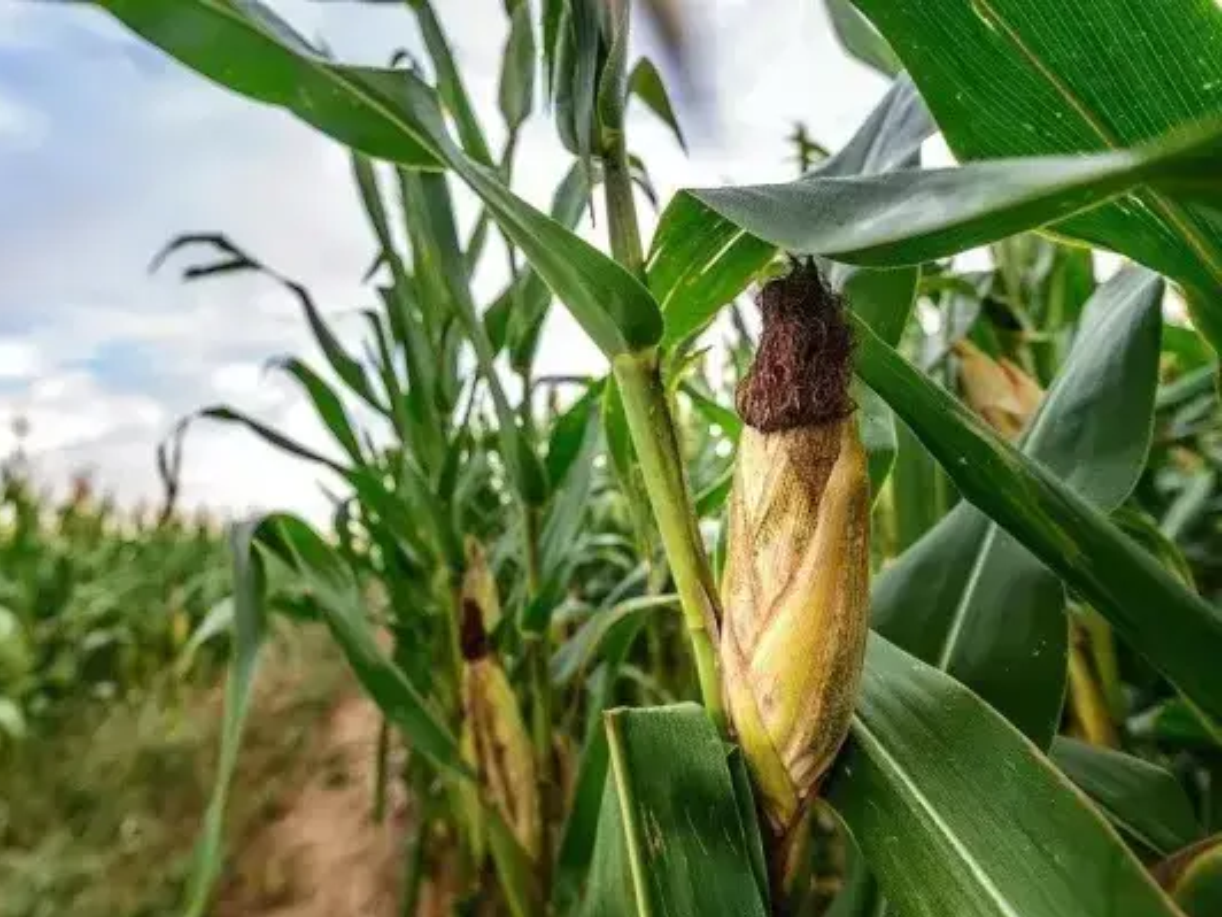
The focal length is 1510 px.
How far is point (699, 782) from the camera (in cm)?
69.6
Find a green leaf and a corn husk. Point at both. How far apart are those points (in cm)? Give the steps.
Green leaf: at (995, 573), depth: about 86.7 cm
Corn husk: at (798, 548), depth: about 65.5 cm
Difference across the image: about 15.8 cm
Depth difference = 86.7 - 65.5 = 21.2 cm
Total distance = sqrt(difference across the image^2 + depth difference^2) = sqrt(15.8^2 + 21.2^2) = 26.4 cm
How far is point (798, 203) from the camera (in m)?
0.58
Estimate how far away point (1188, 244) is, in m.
0.70
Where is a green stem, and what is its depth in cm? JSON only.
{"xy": [662, 444], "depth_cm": 73.5}
